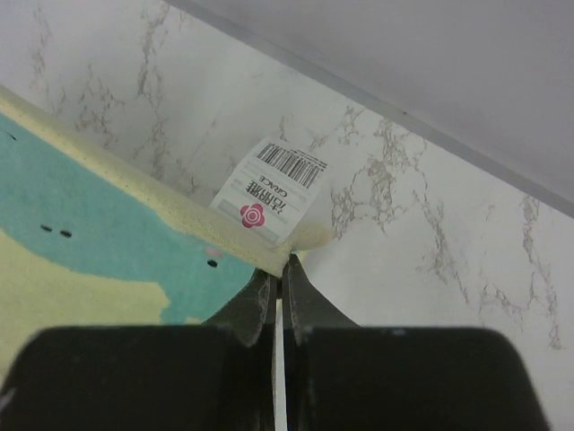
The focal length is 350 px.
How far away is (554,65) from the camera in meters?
0.248

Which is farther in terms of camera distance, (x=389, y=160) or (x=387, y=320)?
(x=389, y=160)

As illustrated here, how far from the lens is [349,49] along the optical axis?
32.3cm

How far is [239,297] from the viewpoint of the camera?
9.9cm

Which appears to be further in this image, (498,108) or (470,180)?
(470,180)

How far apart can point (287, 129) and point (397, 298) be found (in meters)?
0.191

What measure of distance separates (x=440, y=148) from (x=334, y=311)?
0.322 m

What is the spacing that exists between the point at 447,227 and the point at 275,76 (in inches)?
8.97

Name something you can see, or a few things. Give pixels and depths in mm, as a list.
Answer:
- label [270,192]: 129 mm

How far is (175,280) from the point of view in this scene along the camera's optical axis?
27.7 centimetres

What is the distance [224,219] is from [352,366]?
9.7 cm

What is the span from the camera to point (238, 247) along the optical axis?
120 mm

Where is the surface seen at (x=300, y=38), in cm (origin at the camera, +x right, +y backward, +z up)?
(1.5, -33.7, 17.2)

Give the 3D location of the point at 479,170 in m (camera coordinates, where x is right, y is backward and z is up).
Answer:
(0.201, -0.360, 0.048)

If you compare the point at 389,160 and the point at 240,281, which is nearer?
the point at 240,281

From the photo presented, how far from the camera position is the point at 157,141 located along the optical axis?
32.6 centimetres

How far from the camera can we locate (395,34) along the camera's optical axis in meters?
0.285

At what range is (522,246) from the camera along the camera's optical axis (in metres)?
0.349
